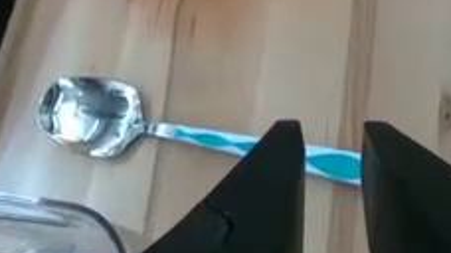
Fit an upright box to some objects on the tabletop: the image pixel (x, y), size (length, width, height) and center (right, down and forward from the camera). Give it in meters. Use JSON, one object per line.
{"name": "shiny metal object", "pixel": [93, 117], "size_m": [0.052, 0.037, 0.025], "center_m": [-0.068, -0.004, 0.339]}

